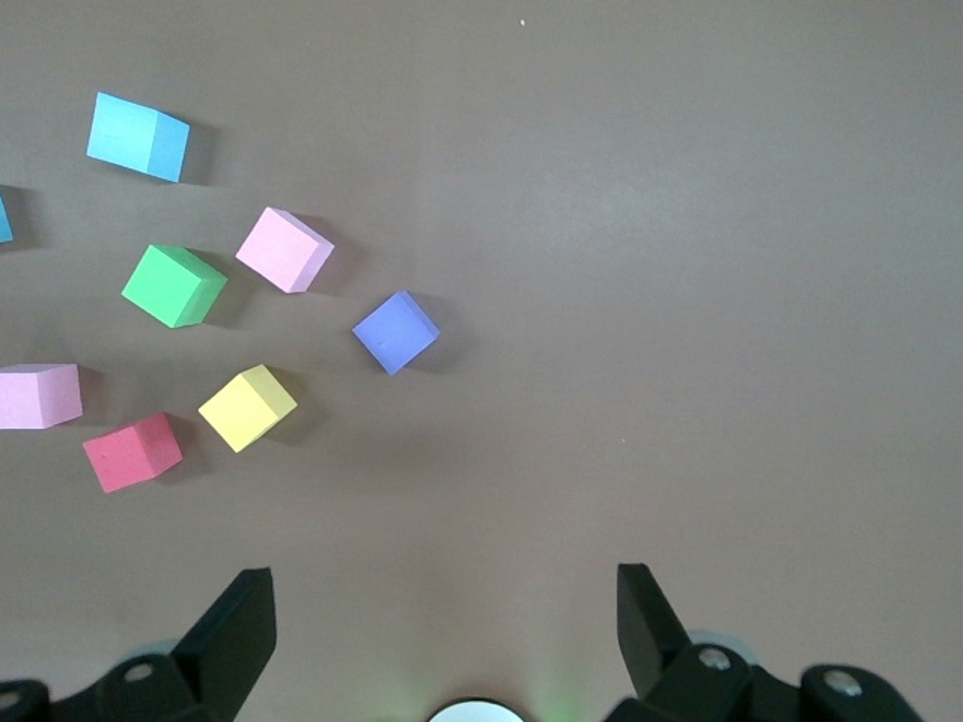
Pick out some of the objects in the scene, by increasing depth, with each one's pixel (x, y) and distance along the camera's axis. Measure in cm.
- light blue cube: [151, 142]; 55.3 cm
- pink cube: [282, 248]; 56.7 cm
- green cube: [172, 285]; 57.0 cm
- pink cube: [32, 396]; 57.7 cm
- blue cube: [397, 331]; 57.8 cm
- yellow cube: [253, 402]; 58.9 cm
- pink cube: [143, 450]; 59.8 cm

